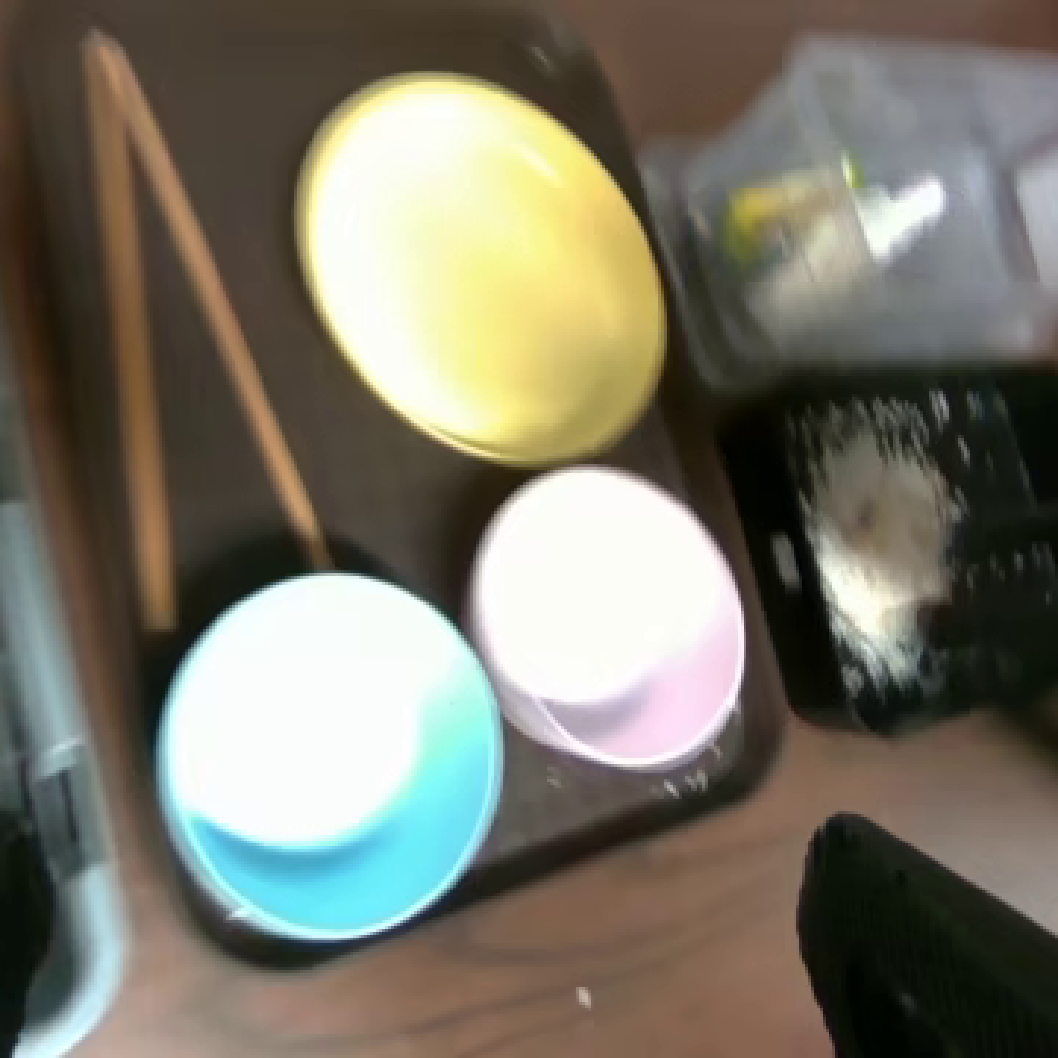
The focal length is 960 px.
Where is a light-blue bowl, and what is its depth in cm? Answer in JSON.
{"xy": [324, 877], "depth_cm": 34.2}
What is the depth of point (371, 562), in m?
0.39
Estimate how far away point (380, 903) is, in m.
0.33
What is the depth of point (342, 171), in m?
0.42
